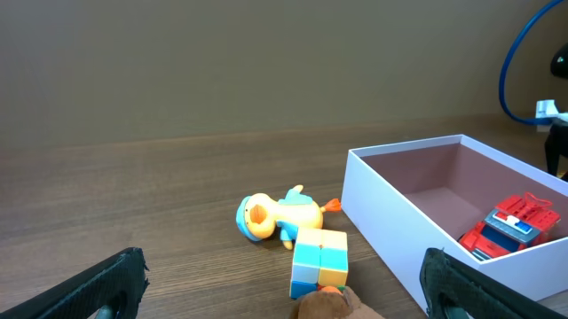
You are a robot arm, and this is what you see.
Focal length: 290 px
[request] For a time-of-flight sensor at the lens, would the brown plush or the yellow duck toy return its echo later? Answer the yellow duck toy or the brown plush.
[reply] the yellow duck toy
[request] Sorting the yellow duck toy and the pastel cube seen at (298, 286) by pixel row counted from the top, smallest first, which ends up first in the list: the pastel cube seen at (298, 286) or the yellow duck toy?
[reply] the yellow duck toy
